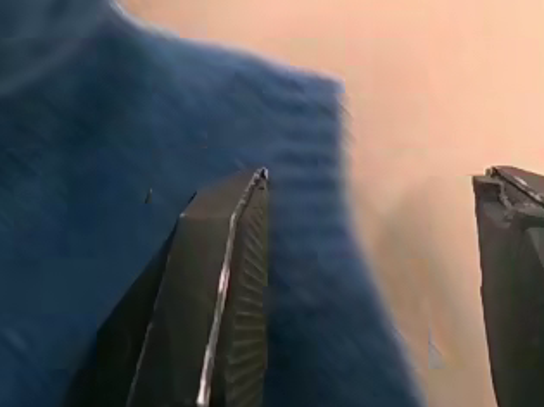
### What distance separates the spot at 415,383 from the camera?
~99 millimetres

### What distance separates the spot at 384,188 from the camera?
~121 millimetres

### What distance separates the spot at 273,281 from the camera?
~100 millimetres

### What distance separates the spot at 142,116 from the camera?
~106 millimetres

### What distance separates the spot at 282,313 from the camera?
~97 millimetres

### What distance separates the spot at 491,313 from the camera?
~88 millimetres

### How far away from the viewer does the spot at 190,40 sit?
~112 millimetres

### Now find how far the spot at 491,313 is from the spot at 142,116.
~58 millimetres

